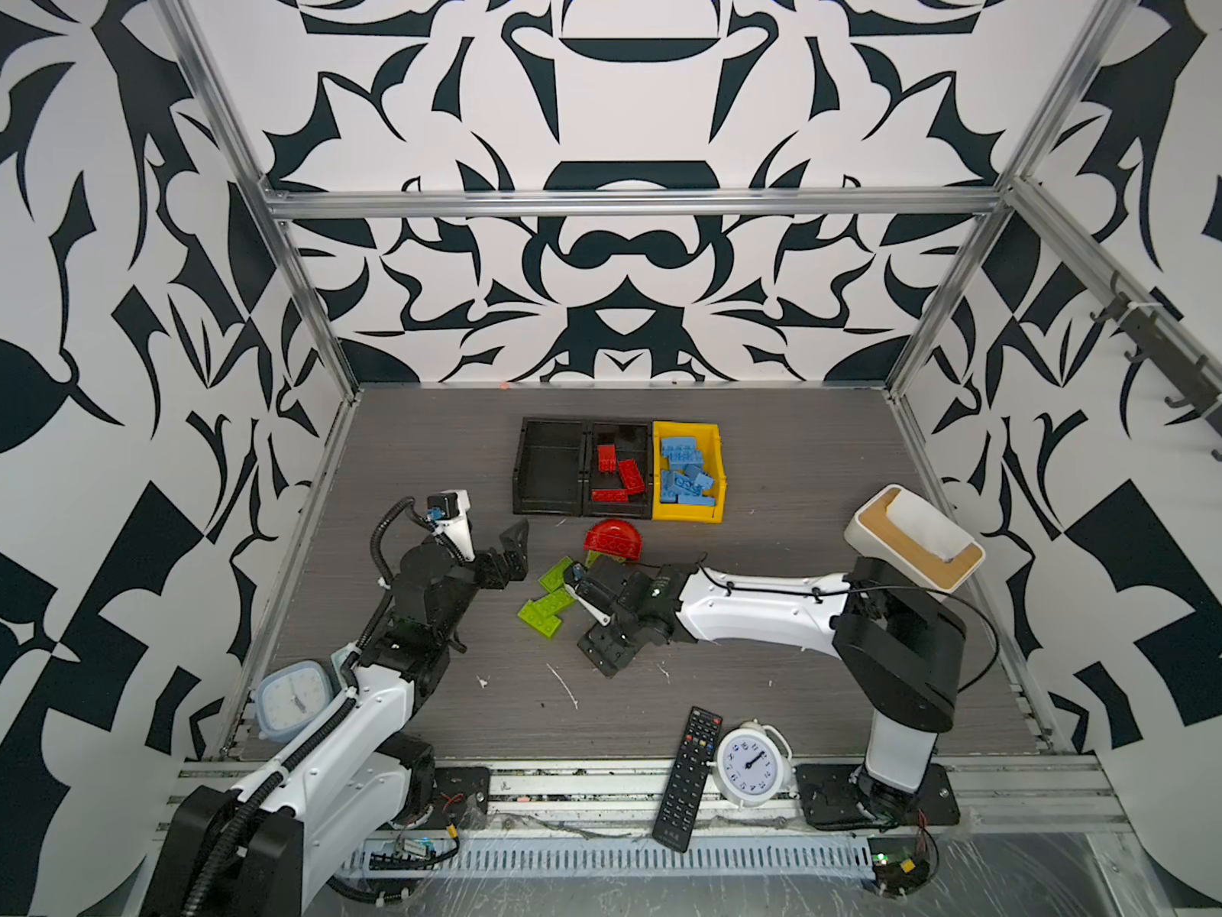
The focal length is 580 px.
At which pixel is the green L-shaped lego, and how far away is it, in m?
(544, 614), 0.892 m
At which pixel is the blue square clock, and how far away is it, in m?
(286, 695), 0.809 m
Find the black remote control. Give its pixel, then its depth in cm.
(699, 739), 79.2 cm
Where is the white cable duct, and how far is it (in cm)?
(462, 857), 71.6 cm
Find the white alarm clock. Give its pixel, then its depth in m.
(752, 766), 0.758 m
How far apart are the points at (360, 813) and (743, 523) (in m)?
0.715
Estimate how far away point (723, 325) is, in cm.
118.4
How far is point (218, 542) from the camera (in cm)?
86.2
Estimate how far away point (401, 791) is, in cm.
63.1
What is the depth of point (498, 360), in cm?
123.5
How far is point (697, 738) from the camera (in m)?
0.793
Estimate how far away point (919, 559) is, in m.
0.928
